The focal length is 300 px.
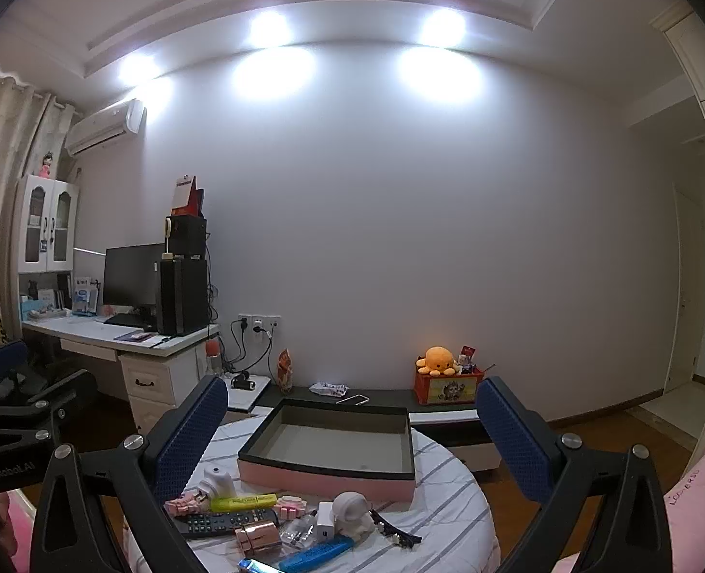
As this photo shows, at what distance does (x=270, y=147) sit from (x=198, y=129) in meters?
0.55

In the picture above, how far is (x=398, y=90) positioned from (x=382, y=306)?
127.2 cm

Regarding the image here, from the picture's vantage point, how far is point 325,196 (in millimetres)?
1513

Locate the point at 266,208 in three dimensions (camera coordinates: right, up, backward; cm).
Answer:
(-46.0, 41.9, -152.0)

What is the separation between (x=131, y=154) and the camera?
151.5 centimetres

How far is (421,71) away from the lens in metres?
1.47

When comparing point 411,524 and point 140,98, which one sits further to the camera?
point 140,98

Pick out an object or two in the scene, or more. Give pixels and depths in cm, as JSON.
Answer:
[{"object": "box", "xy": [326, 451], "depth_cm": 50.5}]

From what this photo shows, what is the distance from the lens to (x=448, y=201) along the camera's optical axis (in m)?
1.50

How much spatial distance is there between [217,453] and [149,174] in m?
1.84

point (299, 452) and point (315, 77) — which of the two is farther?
point (315, 77)

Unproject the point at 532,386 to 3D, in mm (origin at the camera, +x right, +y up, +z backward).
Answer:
(1131, -622, -1551)

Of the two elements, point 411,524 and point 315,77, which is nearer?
point 411,524

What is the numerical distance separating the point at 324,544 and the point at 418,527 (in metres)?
0.13

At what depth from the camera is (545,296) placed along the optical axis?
152.0 cm

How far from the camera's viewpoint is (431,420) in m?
1.20

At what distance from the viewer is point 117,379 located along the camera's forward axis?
1.60 metres

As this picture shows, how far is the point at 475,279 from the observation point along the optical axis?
152.3cm
